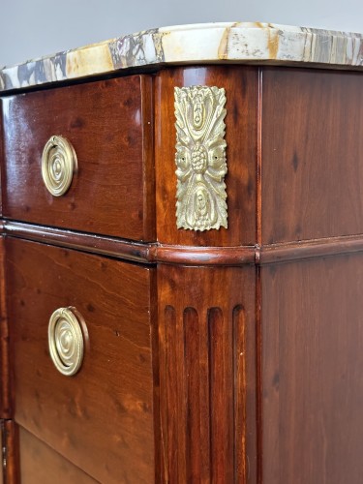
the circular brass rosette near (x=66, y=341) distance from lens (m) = 1.002
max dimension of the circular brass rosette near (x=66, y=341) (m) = 0.064
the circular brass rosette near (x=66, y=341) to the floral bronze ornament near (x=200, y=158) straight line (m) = 0.269
